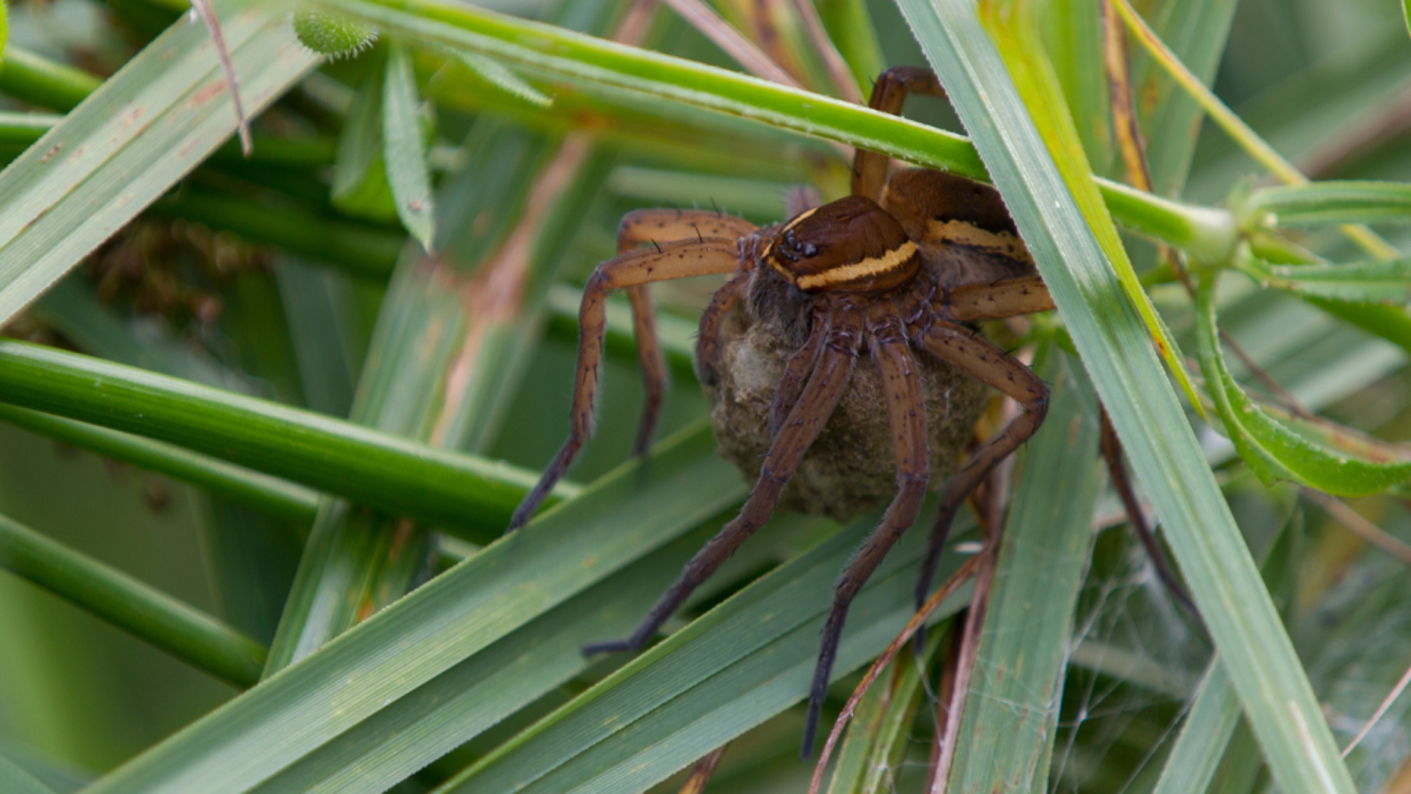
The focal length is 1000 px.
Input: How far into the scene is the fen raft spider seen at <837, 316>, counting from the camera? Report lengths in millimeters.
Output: About 66 mm.
